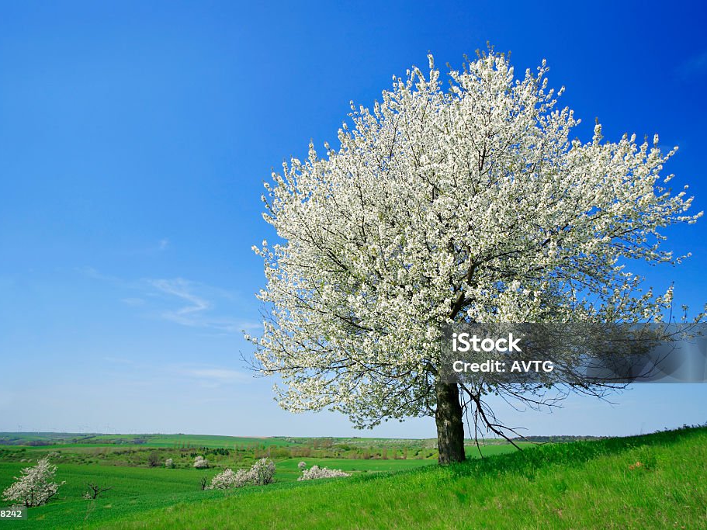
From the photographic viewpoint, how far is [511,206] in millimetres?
14713

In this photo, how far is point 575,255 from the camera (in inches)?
606

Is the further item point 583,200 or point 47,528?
point 47,528

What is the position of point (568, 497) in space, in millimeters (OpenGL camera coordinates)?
(4936, -5339, -10105)

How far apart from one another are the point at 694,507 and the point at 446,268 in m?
8.47

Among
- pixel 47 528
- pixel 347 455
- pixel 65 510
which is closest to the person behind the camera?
pixel 47 528

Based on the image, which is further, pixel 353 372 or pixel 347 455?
pixel 347 455

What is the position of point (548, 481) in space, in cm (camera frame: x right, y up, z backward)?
(511, -567, -1155)

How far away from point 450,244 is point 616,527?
10001 mm

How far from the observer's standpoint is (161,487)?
49838 mm

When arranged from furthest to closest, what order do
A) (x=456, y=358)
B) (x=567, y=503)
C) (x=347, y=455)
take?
(x=347, y=455), (x=456, y=358), (x=567, y=503)

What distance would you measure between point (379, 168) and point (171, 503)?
65.1ft

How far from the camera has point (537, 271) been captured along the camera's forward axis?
597 inches

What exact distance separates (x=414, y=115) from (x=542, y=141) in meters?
5.24

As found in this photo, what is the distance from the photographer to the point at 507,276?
15911 millimetres

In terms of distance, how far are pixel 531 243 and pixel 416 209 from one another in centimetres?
422

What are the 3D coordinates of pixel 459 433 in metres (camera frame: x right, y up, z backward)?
(4.09, -6.46, -16.99)

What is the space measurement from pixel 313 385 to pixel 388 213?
24.0ft

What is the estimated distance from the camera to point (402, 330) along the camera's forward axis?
47.4ft

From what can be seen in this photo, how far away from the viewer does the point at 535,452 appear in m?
15.2

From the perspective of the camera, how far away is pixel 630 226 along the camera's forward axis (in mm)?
15681

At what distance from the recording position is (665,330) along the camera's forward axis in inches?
607

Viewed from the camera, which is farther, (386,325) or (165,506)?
(165,506)
